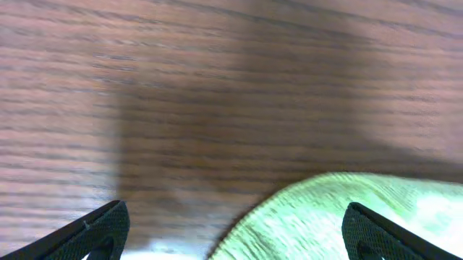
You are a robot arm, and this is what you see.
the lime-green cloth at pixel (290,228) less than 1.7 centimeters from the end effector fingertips No
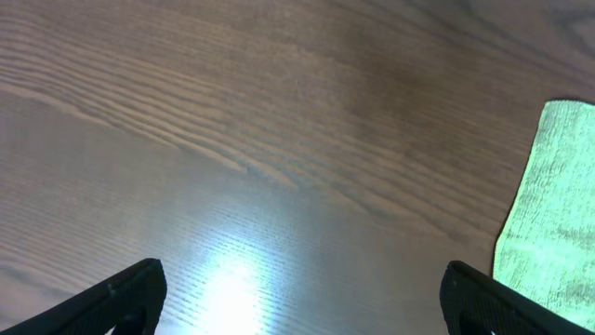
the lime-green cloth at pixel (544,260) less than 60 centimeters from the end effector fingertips Yes
